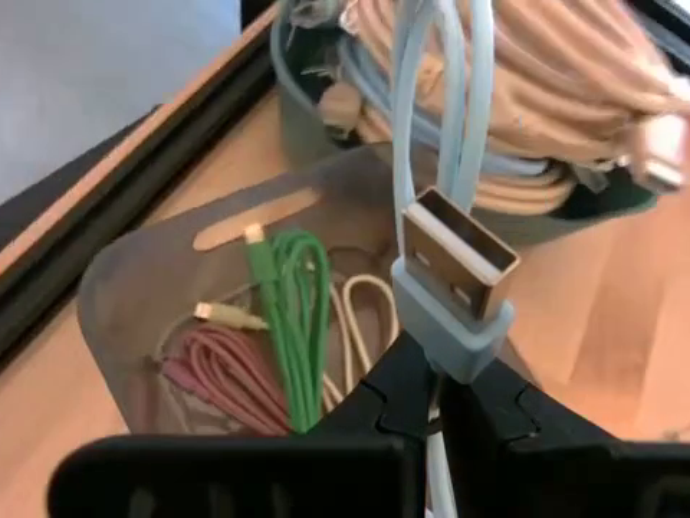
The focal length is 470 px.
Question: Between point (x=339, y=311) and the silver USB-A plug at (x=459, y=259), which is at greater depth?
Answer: Point (x=339, y=311).

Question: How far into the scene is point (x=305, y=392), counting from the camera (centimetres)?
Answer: About 18.3 centimetres.

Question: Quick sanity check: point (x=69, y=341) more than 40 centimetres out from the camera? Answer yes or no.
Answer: No.

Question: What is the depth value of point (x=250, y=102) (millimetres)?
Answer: About 271 millimetres.

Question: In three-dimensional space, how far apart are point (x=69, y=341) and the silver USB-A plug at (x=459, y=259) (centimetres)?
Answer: About 20.0 centimetres.

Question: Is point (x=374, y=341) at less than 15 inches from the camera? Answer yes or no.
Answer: Yes.

